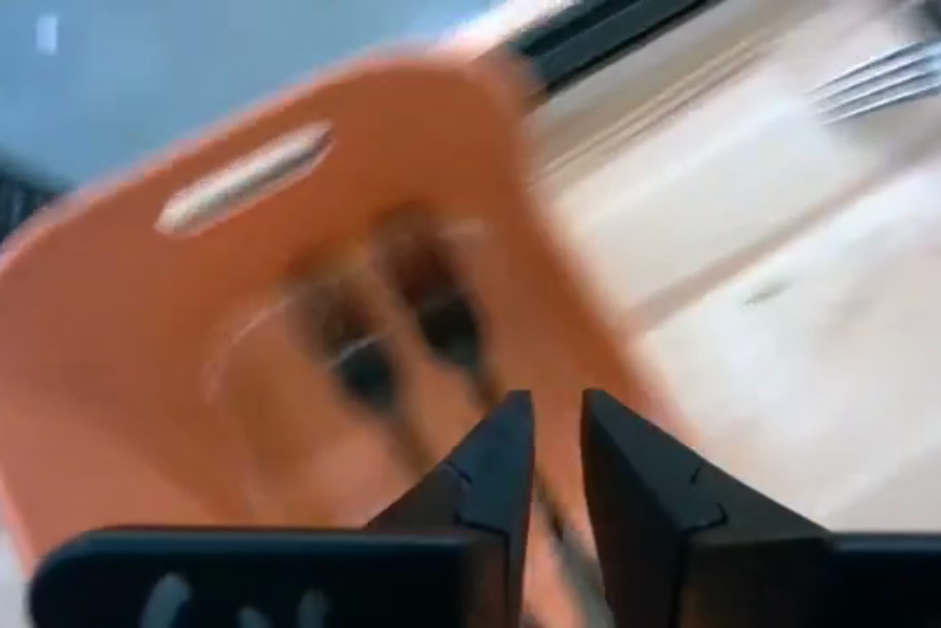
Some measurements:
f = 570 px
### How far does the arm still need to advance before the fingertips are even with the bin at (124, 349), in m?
0.049 metres more.

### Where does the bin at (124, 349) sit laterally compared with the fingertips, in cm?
About 12.0 centimetres to the left.

